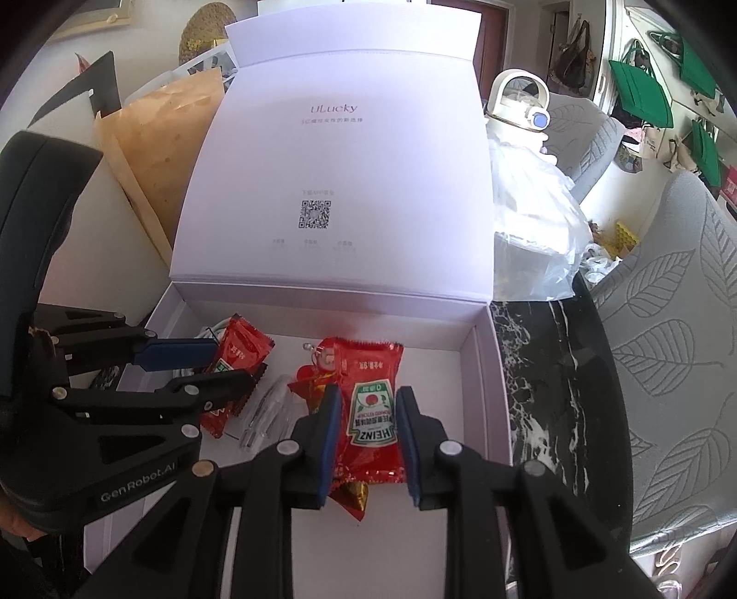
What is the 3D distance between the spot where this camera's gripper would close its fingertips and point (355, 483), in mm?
45

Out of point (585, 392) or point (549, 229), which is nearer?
point (549, 229)

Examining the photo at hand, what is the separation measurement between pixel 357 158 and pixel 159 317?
176 mm

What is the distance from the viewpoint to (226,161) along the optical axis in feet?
0.563

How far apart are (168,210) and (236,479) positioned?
27.5 cm

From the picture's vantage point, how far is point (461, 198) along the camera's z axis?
16.0cm

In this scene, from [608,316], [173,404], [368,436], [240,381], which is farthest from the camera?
[608,316]

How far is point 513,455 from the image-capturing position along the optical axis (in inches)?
6.27

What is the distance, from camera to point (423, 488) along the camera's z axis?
0.211 feet

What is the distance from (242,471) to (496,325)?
217mm

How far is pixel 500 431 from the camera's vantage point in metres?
0.120

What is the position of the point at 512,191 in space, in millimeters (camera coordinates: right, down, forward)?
(102, -89, 165)

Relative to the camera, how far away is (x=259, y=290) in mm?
174

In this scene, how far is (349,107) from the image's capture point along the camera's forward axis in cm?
16.6

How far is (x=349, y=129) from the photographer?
0.166 metres

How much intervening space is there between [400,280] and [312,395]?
0.268ft

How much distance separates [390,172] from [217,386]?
0.527ft

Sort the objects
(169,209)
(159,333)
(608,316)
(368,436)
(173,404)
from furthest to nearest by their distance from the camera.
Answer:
(608,316), (169,209), (159,333), (368,436), (173,404)

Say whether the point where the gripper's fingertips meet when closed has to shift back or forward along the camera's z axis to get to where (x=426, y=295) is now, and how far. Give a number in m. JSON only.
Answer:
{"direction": "forward", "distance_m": 0.034}

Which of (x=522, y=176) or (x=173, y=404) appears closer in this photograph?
(x=173, y=404)

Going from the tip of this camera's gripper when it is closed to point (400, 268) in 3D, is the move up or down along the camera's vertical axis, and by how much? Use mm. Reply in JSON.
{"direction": "up", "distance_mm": 66}

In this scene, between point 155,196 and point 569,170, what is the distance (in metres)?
0.552

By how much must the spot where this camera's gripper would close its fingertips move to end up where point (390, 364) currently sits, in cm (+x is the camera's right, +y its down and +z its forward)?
(1.0, -1.5, 0.5)

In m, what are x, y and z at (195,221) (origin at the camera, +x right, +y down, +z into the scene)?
(-0.125, -0.072, 0.172)

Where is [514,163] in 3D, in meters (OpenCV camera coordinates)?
(0.115, -0.120, 0.173)

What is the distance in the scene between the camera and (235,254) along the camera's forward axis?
0.170 meters

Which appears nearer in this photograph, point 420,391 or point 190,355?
point 190,355
